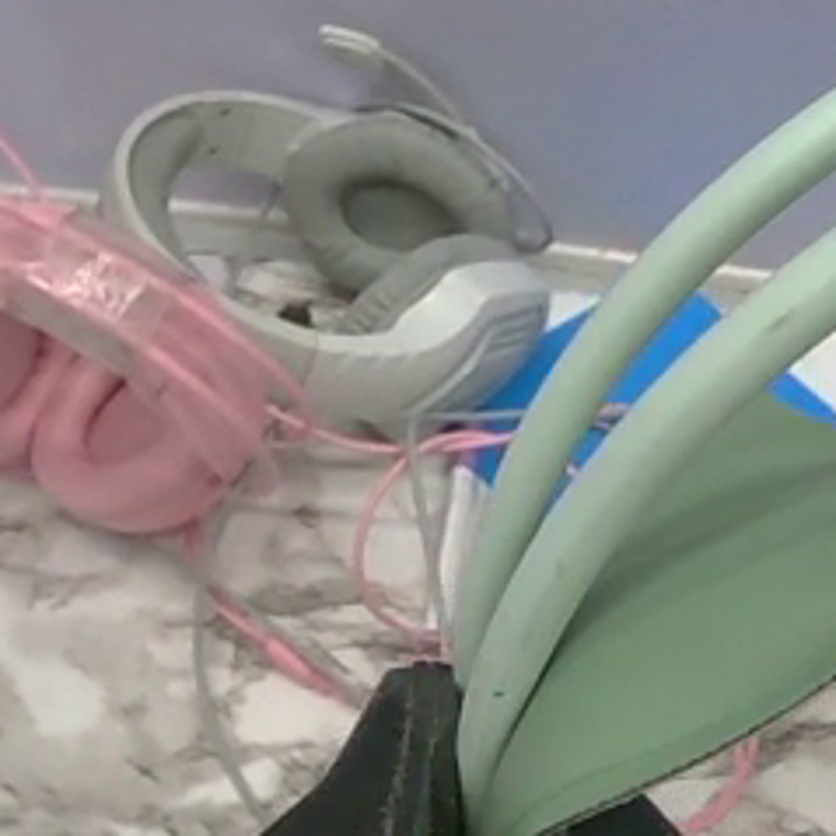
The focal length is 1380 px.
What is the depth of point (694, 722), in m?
0.099
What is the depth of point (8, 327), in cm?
59.2
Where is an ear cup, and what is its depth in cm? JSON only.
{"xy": [379, 183], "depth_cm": 66.7}
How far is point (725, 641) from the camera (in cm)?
10.3
